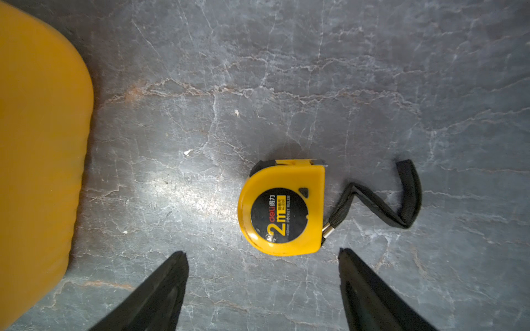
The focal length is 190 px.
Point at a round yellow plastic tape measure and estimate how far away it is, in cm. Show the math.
Location: (280, 206)
Endpoints: (238, 205), (323, 208)
Span in the image = √((323 − 238)² + (208 − 205)²) = 85 px
True span ≈ 5.2 cm
Depth = focal length × true span / span in the image = 190 × 5.2 / 85 = 11.6 cm
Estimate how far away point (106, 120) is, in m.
0.145
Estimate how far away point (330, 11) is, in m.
0.112
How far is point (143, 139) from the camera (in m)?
0.144
